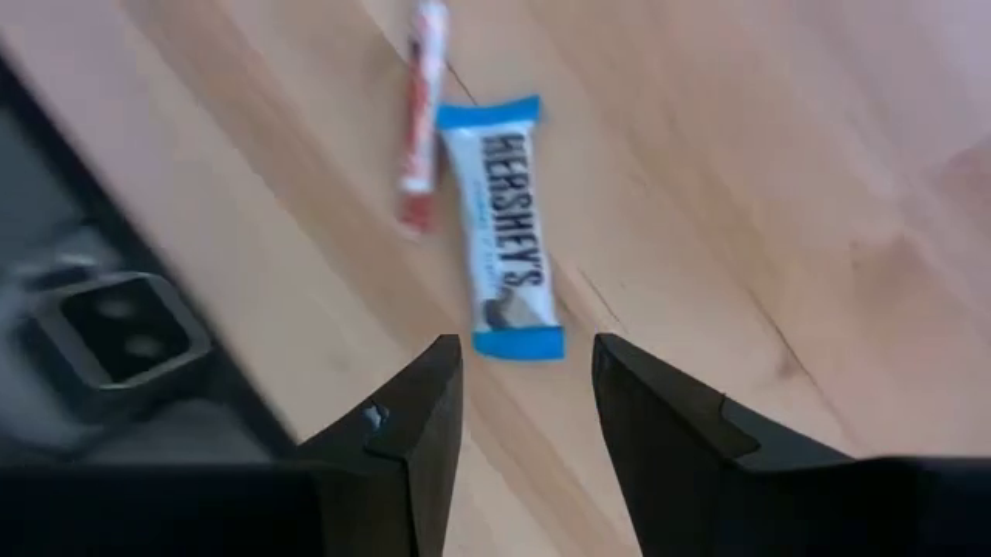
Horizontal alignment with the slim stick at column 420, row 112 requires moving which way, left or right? Left.
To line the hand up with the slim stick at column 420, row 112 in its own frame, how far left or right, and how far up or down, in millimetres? Left: 35 mm / up: 47 mm.
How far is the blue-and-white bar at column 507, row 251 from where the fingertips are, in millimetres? Roughly 65 mm.
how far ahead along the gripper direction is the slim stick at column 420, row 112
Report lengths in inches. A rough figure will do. Roughly 3 in.
